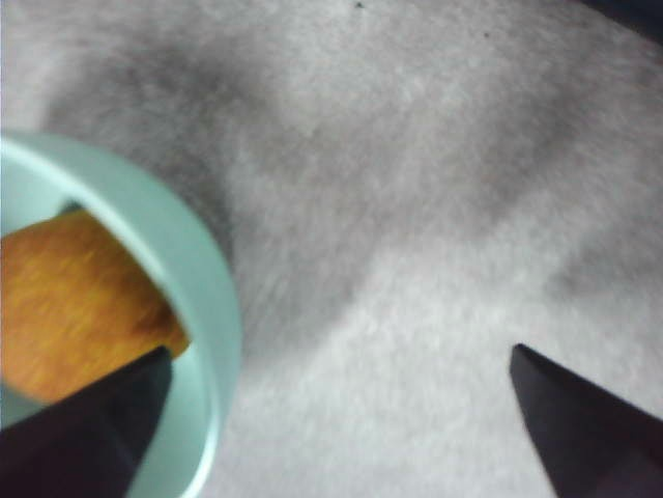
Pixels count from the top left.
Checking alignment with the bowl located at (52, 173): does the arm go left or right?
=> left
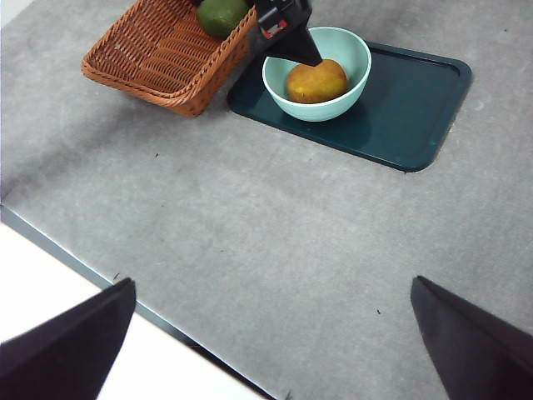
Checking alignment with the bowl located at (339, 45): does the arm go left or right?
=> right
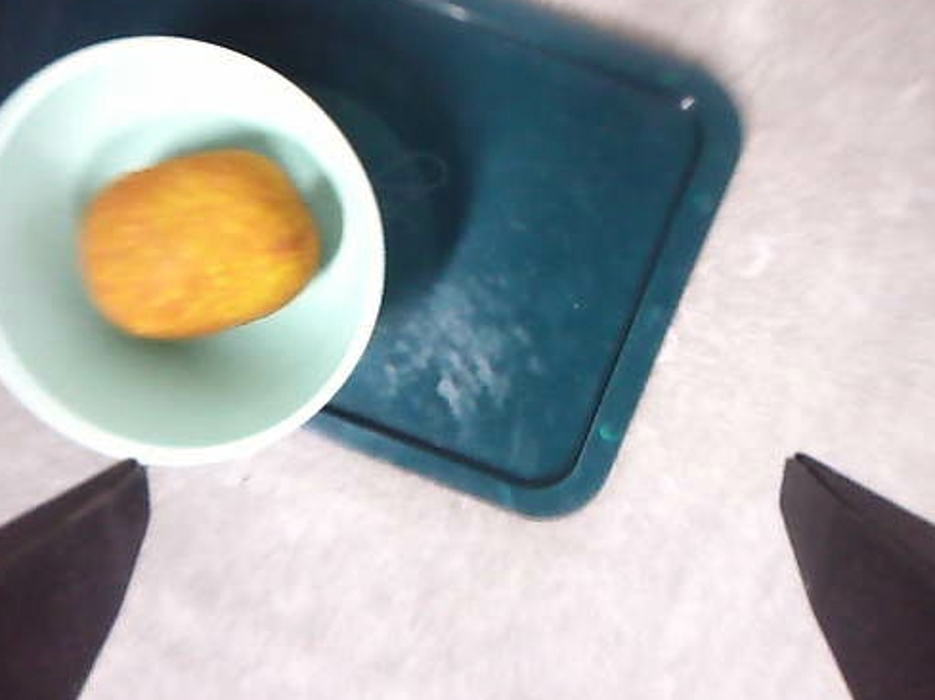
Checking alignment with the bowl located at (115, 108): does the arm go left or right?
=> left
